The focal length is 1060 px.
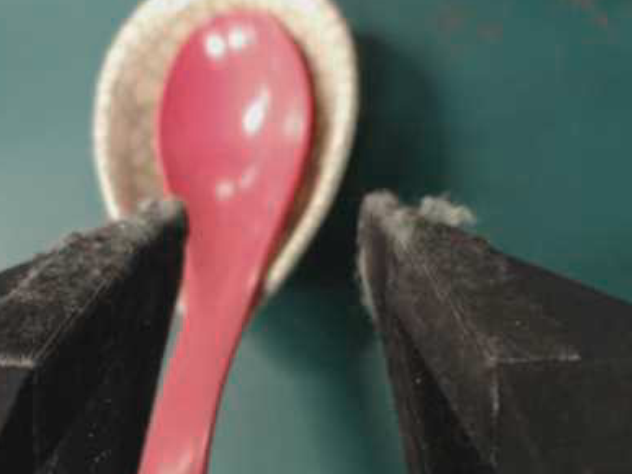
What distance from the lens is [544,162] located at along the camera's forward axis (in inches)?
9.55

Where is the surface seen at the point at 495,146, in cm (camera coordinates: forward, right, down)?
(24.7, 4.2, -2.1)

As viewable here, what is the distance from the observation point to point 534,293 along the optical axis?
11.2 centimetres

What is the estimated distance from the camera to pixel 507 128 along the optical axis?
248 mm

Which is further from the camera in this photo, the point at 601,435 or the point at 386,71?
the point at 386,71

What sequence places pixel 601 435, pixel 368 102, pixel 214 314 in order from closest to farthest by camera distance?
1. pixel 601 435
2. pixel 214 314
3. pixel 368 102

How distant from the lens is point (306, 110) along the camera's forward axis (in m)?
0.240

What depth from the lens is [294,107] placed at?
0.791 feet

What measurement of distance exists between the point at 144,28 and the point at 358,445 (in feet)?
0.362

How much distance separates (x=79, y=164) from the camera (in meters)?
0.278

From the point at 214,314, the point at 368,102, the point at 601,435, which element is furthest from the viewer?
the point at 368,102

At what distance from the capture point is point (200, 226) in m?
0.238

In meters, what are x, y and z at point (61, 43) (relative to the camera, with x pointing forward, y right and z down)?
(0.295, -0.072, -0.054)

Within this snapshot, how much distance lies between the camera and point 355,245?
9.74 inches

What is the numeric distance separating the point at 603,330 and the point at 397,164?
155 millimetres

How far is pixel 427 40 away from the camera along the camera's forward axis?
26.3 cm

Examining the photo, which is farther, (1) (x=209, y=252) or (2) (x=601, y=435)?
(1) (x=209, y=252)

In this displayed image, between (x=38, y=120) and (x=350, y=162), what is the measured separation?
0.091m

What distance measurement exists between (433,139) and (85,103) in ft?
0.318

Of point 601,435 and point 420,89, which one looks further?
point 420,89

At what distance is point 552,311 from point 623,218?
0.134 metres

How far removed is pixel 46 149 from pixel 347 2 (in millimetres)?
89

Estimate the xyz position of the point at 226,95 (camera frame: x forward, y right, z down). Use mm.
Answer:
(248, -21, -33)
